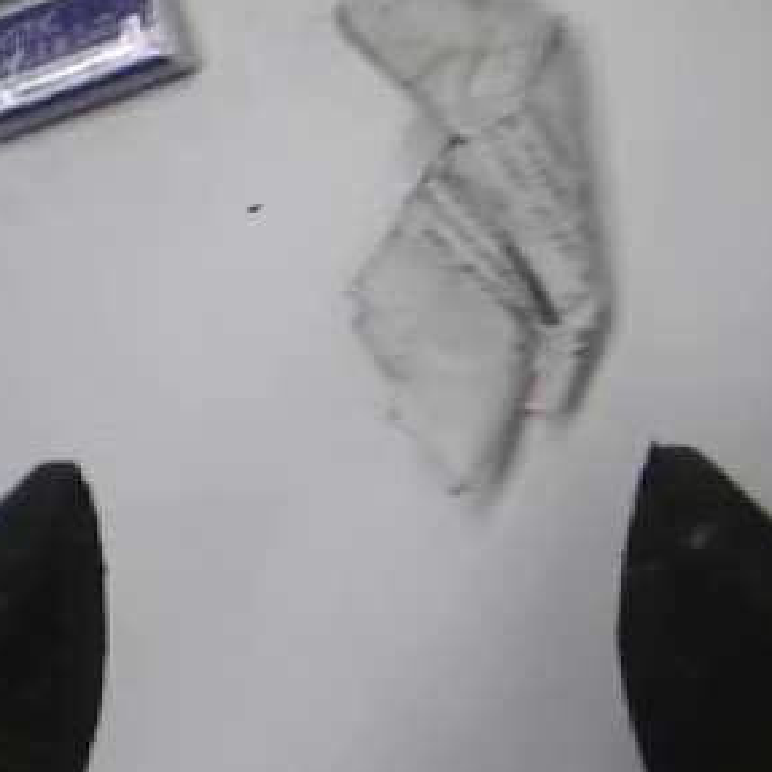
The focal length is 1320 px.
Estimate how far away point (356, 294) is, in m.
0.25
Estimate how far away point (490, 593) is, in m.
0.24
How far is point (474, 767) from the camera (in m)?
0.24
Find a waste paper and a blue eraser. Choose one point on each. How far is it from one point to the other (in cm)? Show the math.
Waste paper: at (482, 227), depth ≈ 23.7 cm
Blue eraser: at (57, 52), depth ≈ 25.1 cm
Difference in the image plane ≈ 8.7 cm
Depth difference = 25.1 - 23.7 = 1.4 cm
Total distance = sqrt(difference in the image plane^2 + depth difference^2) = sqrt(8.7^2 + 1.4^2) = 8.8 cm
